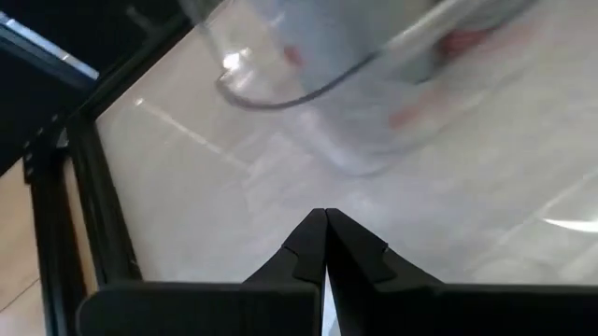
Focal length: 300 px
Depth to the spot at pixel (426, 177), please. That's 16.5cm.
between the spot at pixel (525, 245) and the spot at pixel (352, 256) which is further from camera The spot at pixel (525, 245) lies farther out.
what's the real distance the spot at pixel (426, 177) to the spot at pixel (156, 133) Close to 21.6cm.
Are the camera and the spot at pixel (498, 91) separated by more than 9cm? (yes/no) Yes.
How much distance separates the camera from the spot at pixel (201, 270)? The spot at pixel (201, 270) sits about 19.8cm away.
Is it the spot at pixel (156, 133) or the spot at pixel (140, 263) that's closer to the camera? The spot at pixel (140, 263) is closer to the camera.
